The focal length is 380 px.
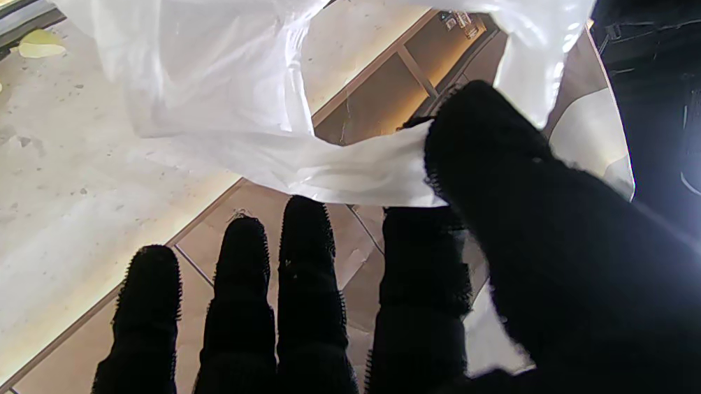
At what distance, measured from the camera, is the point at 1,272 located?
0.401m

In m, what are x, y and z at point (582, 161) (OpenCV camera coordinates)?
(0.705, -0.112, 1.205)

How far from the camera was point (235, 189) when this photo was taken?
0.520 m

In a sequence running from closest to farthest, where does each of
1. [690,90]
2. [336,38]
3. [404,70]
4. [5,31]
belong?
[5,31], [336,38], [404,70], [690,90]

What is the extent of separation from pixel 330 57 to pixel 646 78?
11.277 feet

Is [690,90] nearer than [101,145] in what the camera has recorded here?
No

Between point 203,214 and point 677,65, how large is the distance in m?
3.721

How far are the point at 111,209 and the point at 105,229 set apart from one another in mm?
24

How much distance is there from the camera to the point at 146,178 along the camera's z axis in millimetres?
471

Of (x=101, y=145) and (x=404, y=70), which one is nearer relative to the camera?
(x=101, y=145)

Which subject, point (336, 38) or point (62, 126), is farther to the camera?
point (336, 38)

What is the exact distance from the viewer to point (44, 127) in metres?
0.425

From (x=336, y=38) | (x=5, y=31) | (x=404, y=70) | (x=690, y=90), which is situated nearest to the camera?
(x=5, y=31)

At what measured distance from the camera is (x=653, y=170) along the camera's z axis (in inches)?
110.22

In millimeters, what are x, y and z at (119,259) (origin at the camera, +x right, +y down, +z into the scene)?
(-284, 77, 455)

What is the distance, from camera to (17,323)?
40.7cm

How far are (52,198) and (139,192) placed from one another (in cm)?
9.3

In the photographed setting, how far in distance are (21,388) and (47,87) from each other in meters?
0.347

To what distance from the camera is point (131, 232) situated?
46.1 cm

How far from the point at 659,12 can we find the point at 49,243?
610mm

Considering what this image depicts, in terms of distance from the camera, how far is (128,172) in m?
0.461

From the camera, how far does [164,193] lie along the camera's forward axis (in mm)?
480

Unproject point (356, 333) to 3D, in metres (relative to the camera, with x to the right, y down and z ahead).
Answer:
(0.007, 0.214, 0.613)
